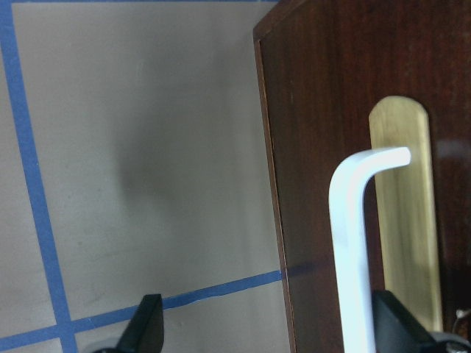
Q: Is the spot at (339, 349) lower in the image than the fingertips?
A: Yes.
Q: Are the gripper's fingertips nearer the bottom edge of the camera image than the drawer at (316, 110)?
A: Yes.
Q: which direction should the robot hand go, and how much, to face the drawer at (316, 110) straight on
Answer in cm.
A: Translate 3.5 cm to the right and 9.2 cm up.
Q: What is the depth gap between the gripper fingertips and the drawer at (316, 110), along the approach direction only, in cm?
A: Close to 5.5 cm.
